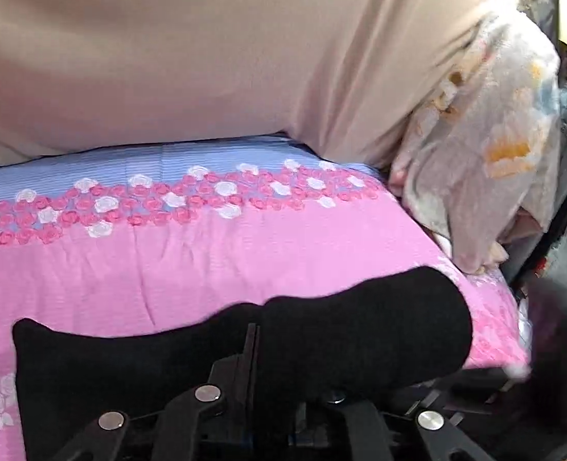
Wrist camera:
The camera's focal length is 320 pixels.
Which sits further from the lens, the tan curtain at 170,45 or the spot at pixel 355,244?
The spot at pixel 355,244 lies farther out.
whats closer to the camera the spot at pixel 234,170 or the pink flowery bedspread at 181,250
The pink flowery bedspread at 181,250 is in front.
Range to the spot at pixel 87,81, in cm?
Looks like 34 centimetres.
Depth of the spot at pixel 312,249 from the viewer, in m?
0.47 metres.
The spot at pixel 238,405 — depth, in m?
It's about 0.08 metres away.
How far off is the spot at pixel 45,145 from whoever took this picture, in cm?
It's about 40 centimetres away.
